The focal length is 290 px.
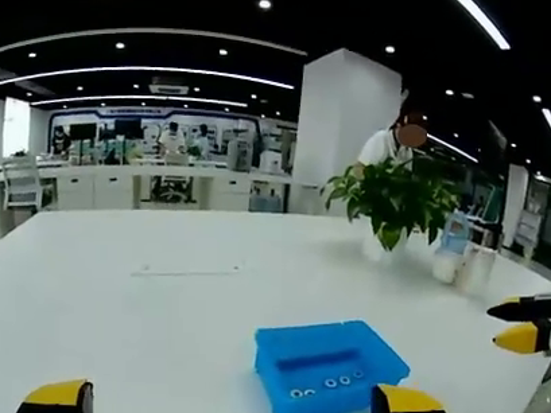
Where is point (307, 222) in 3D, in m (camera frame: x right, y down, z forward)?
(0.136, 0.066, 1.184)

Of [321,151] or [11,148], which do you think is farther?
[11,148]

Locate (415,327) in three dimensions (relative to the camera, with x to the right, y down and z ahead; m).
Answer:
(0.280, 0.219, 0.465)

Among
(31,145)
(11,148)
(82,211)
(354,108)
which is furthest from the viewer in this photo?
(31,145)

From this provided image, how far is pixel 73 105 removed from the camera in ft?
14.858

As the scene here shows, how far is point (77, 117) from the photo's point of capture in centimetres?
459.9

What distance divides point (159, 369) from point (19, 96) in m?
6.724

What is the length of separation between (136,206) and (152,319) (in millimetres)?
2746

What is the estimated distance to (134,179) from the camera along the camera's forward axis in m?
2.446

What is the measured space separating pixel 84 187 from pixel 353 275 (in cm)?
251.0

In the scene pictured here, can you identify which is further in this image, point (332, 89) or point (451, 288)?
point (332, 89)

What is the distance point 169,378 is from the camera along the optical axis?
0.267 meters

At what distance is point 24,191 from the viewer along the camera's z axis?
75.76 inches

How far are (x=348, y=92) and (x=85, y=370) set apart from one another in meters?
3.442

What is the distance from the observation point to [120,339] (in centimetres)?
31.2

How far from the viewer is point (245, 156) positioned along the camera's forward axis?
11.464 feet

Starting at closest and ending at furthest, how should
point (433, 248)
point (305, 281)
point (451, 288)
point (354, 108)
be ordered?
point (305, 281) < point (451, 288) < point (433, 248) < point (354, 108)

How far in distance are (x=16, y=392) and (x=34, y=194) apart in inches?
106.74

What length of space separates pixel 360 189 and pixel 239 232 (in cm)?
40.0

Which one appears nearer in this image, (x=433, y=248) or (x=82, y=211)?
(x=82, y=211)

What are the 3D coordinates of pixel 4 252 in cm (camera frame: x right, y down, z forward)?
(-67.7, 8.5, 46.4)

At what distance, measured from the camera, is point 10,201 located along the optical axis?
1857 millimetres

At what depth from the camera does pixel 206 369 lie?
0.298m
